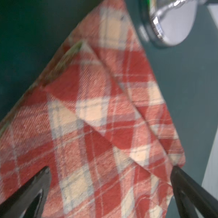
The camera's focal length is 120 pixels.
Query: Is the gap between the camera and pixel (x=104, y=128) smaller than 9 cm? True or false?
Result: False
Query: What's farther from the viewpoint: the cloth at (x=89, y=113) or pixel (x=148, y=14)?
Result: pixel (x=148, y=14)
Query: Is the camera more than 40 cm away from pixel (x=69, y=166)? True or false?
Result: False
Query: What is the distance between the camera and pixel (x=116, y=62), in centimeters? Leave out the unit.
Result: 17.5
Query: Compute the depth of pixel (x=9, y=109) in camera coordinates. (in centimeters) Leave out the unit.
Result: 13.4
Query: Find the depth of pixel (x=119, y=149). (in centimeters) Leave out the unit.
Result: 21.6
